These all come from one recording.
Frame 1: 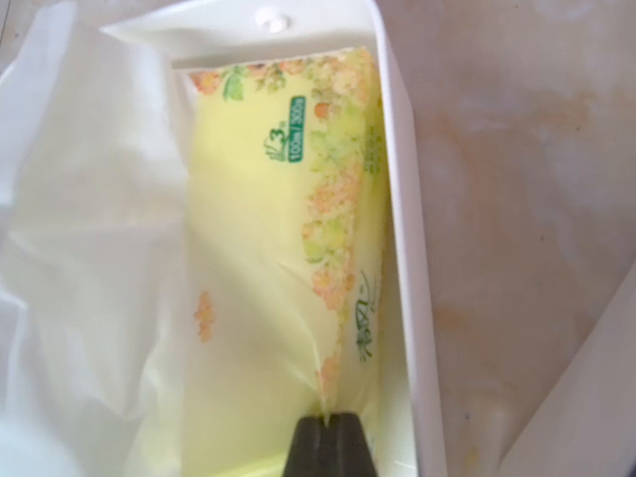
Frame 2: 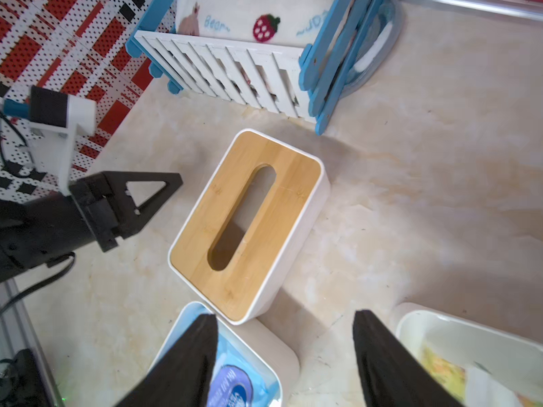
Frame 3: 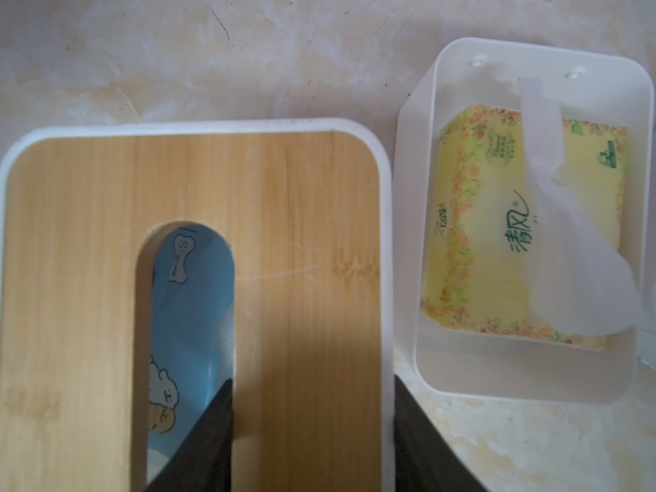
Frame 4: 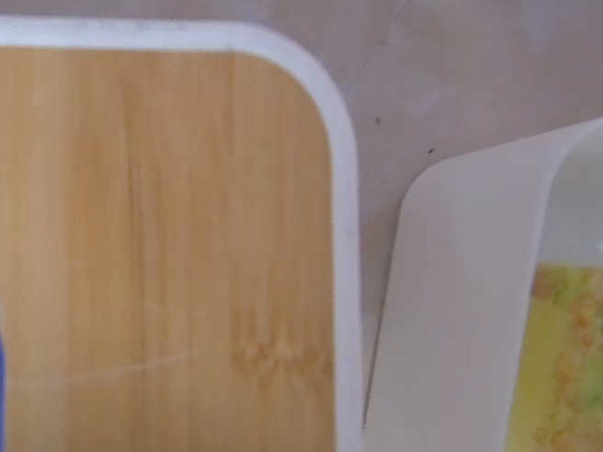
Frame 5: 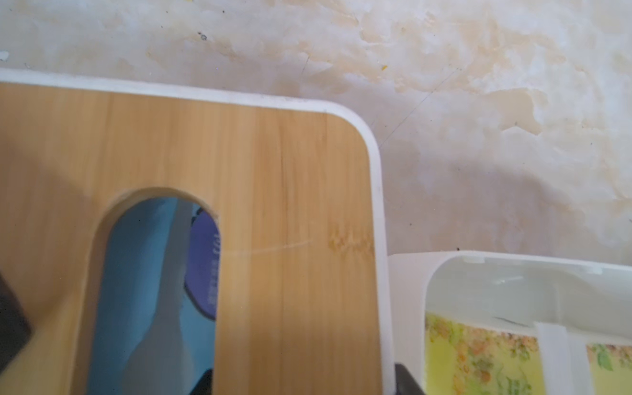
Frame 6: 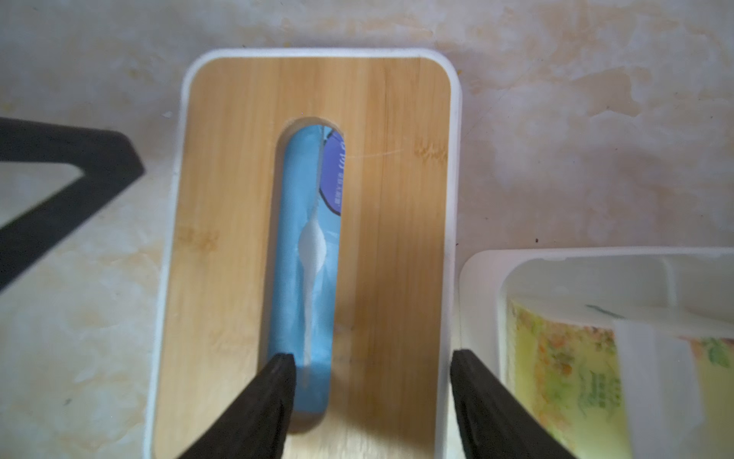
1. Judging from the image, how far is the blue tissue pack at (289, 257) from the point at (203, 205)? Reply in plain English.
My estimate is 4.4 cm.
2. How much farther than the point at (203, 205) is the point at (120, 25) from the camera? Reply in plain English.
8.0 cm farther.
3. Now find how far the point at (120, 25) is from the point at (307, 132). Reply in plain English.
They're about 20.5 cm apart.
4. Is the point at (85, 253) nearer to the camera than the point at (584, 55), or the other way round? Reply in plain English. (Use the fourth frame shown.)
the point at (85, 253)
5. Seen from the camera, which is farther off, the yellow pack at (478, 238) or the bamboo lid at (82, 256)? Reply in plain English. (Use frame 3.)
The yellow pack is deeper.
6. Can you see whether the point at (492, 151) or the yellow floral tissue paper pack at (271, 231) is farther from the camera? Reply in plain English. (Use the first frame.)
The point at (492, 151) is more distant.
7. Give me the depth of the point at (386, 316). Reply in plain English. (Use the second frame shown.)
I'd estimate 22.4 cm.
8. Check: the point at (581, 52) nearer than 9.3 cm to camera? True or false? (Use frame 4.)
False.
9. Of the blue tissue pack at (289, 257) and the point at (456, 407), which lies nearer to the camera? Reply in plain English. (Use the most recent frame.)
The point at (456, 407), it seems.
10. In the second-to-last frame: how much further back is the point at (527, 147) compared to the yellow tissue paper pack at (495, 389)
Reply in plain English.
By about 8.7 cm.
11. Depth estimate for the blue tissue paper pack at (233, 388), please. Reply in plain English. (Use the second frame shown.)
20.5 cm, roughly.
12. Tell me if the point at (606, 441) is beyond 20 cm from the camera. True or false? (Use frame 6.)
False.
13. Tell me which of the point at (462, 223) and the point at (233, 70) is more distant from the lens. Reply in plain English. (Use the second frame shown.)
That's the point at (233, 70).
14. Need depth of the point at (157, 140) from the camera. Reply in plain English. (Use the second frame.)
Around 41.5 cm.
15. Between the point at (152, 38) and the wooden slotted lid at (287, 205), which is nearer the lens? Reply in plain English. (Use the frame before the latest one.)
The wooden slotted lid at (287, 205) is closer to the camera.
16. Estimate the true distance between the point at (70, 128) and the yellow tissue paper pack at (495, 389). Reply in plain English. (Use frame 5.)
Close to 17.1 cm.
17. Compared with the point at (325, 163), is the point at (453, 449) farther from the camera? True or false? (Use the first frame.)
True.
